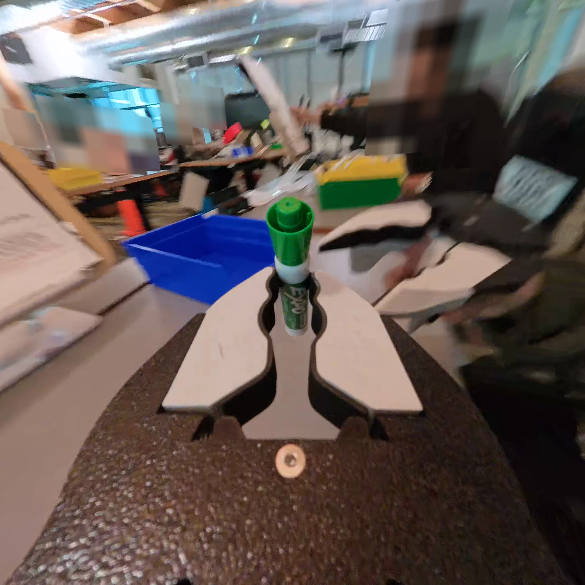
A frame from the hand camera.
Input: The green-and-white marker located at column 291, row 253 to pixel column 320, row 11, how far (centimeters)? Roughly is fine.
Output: 665
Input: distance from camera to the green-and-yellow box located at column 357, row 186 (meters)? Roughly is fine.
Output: 0.84
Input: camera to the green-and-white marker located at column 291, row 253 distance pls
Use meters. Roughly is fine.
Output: 0.10
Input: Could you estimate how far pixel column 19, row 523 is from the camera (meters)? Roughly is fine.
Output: 0.21
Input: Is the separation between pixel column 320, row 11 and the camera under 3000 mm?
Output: No
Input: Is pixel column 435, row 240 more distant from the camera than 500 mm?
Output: No
